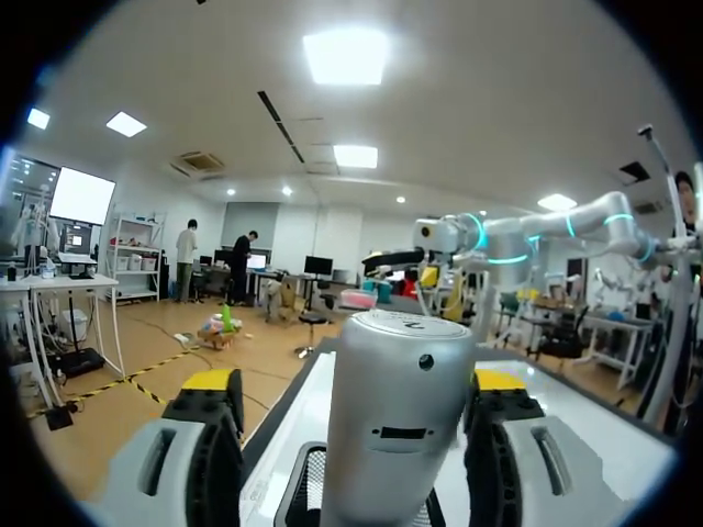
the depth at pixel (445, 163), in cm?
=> 288.7 cm
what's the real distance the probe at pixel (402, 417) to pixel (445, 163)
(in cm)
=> 347.5 cm
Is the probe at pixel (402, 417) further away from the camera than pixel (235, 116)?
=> No
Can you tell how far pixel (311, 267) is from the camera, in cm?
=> 438.7 cm
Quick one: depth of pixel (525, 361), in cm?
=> 53.5 cm
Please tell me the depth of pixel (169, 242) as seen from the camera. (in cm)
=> 359.6 cm
